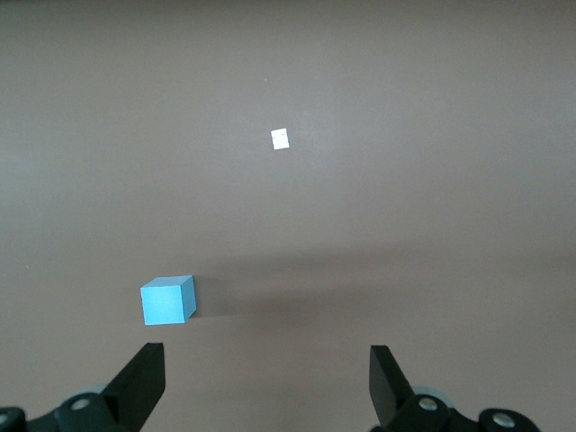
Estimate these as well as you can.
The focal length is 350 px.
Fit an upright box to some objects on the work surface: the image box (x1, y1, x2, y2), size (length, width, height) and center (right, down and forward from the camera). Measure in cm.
1. blue cube: [140, 275, 196, 325], [6.8, 6.2, 6.4], [-18.4, 12.6, 55.0] cm

